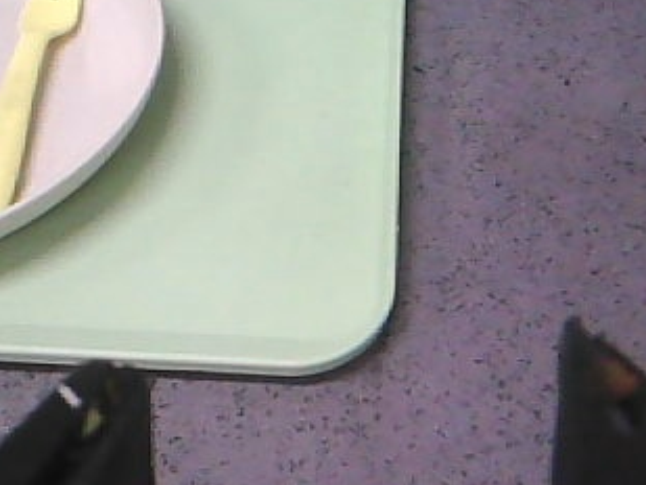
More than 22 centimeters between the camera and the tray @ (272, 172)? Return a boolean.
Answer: true
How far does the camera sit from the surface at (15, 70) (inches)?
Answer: 17.0 inches
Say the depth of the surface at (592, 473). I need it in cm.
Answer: 10.2 centimeters
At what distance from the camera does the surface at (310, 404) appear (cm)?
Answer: 33.7 centimeters
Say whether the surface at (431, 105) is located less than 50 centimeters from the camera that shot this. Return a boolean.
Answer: true
